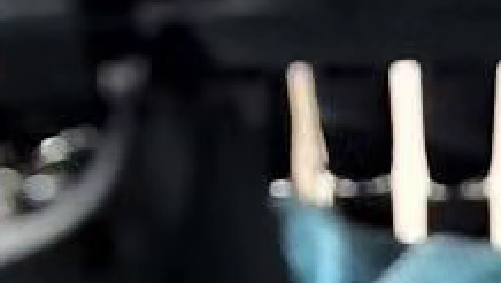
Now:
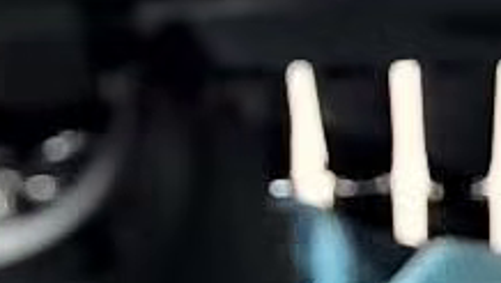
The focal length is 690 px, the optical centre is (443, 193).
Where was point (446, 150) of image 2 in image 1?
moved
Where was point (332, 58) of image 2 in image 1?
on the gripper
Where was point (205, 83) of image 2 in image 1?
on the gripper
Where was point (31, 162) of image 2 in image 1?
on the gripper
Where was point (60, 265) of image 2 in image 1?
on the gripper
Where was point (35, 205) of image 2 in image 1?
on the gripper
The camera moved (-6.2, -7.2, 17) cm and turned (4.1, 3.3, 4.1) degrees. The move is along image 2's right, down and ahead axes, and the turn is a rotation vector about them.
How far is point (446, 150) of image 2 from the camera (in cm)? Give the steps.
Same point in image 1: it moved, so can't triangulate
Depth by eye ≈ 13.9 cm
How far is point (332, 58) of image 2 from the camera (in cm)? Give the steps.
Same point in image 1: it moves with the camera, so can't triangulate
Depth by eye ≈ 7.7 cm
